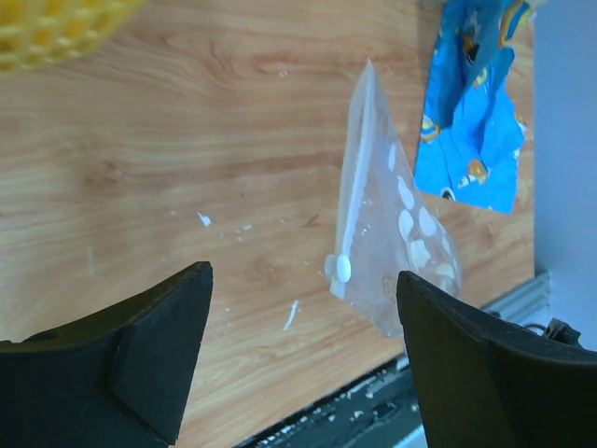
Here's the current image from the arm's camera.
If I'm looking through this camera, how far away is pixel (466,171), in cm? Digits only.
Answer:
51.7
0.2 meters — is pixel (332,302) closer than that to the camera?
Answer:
no
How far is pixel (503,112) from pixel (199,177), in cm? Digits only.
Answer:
46.0
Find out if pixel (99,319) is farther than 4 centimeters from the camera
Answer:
yes
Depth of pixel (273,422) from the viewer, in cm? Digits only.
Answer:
38.2
